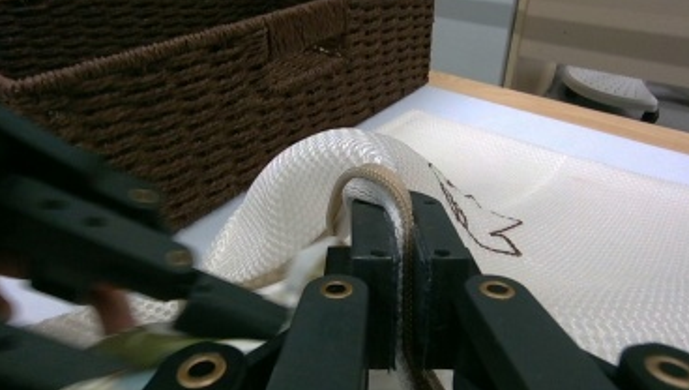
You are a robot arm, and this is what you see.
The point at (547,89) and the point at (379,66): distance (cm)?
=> Somewhere around 160.1cm.
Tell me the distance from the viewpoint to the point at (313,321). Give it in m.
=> About 0.062m from the camera.
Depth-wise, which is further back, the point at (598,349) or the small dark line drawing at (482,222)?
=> The more distant is the small dark line drawing at (482,222).
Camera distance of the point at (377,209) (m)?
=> The camera is 0.100m from the point at (377,209).
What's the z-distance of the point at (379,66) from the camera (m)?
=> Approximately 0.381m.
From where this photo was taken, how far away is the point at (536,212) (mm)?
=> I'd say 274mm.
